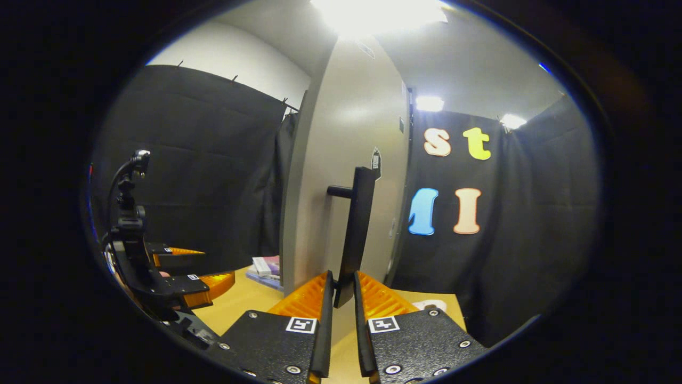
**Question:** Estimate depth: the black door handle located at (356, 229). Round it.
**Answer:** 0.12 m.

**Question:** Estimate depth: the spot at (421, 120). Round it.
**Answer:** 1.02 m.

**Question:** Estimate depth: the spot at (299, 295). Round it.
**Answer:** 0.09 m.

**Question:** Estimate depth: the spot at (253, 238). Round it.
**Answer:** 0.97 m.

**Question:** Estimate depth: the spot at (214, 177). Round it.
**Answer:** 0.77 m.

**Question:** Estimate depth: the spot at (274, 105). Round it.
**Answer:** 1.05 m.

